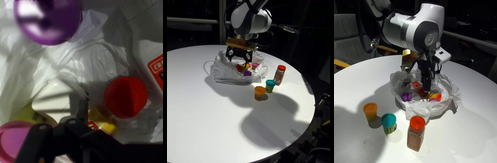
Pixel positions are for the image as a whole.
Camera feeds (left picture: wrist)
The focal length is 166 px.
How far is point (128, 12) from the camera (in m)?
0.149
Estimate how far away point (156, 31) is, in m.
0.147
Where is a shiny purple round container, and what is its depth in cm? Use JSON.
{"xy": [51, 24], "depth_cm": 11.5}
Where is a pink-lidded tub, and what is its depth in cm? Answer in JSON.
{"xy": [13, 140], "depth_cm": 15.2}
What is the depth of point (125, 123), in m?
0.206
